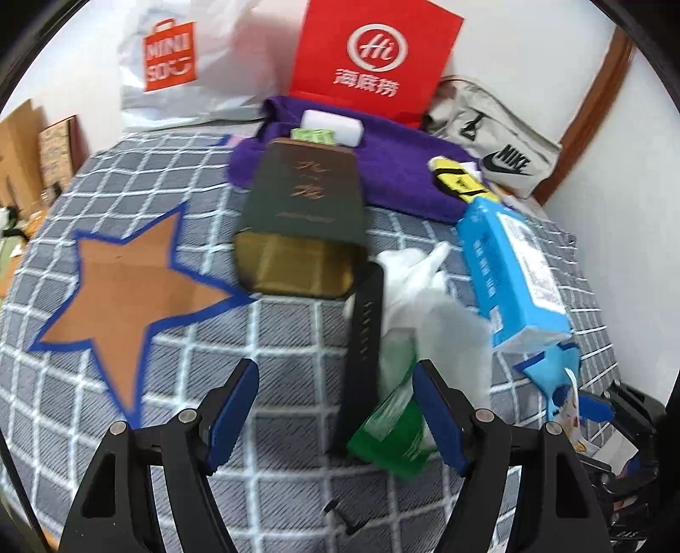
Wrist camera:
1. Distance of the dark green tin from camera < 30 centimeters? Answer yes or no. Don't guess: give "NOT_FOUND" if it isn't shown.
Yes.
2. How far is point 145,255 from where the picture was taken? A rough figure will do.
About 17 centimeters.
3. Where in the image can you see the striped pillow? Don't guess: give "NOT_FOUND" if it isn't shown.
NOT_FOUND
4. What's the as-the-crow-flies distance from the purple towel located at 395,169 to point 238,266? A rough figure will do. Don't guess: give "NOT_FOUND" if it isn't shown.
About 26 centimeters.
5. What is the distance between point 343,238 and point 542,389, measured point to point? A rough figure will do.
About 25 centimeters.
